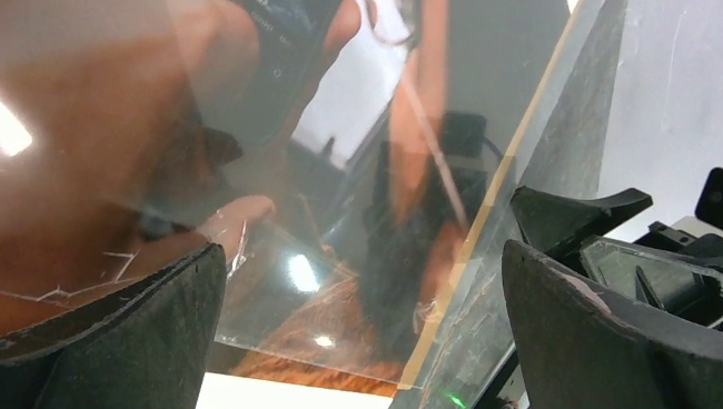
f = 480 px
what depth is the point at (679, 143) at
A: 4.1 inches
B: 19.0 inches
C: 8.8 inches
B
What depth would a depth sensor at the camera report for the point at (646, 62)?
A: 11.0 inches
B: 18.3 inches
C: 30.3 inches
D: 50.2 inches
B
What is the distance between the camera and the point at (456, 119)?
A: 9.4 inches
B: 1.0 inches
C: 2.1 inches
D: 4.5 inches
A
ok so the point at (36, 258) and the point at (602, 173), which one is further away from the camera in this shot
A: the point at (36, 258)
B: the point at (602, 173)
B
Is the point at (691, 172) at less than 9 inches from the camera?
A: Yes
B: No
B
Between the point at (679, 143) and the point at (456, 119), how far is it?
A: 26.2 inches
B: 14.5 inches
B
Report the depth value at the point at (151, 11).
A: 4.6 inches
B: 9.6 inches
A
